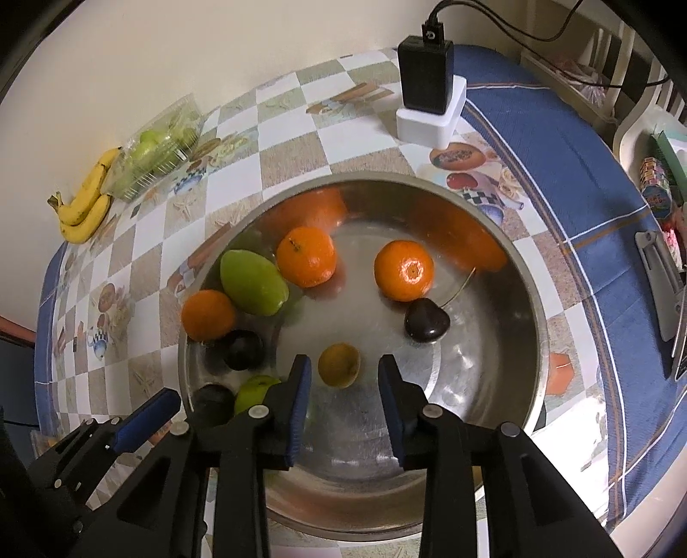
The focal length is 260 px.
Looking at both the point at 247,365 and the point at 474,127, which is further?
the point at 474,127

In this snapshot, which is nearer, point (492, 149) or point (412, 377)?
point (412, 377)

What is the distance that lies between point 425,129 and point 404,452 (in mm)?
233

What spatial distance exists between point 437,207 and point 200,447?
0.176 m

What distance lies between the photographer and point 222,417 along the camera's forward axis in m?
0.136

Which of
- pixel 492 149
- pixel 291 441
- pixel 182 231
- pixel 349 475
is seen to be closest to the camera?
pixel 291 441

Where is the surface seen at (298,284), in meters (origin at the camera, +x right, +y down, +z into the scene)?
(-0.029, -0.007, 0.173)

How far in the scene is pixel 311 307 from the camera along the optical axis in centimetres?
18.3

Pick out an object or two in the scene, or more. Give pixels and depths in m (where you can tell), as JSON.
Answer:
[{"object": "small yellow-brown fruit", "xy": [339, 365]}, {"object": "dark plum", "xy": [243, 349], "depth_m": 0.165}, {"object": "steel bowl", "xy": [541, 344], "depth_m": 0.112}, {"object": "cherry", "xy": [425, 325], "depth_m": 0.144}, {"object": "green mango", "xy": [253, 281], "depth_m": 0.160}]

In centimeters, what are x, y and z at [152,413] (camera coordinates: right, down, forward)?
(-11.4, 7.1, 11.5)

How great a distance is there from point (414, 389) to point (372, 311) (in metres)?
0.085

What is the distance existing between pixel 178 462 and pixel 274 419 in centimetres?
3.5

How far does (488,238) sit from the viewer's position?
0.141 metres

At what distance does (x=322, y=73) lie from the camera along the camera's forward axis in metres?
0.277

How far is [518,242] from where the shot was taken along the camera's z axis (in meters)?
0.162

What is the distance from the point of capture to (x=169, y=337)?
206mm

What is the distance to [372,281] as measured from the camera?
0.179 meters

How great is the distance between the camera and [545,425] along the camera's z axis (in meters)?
0.121
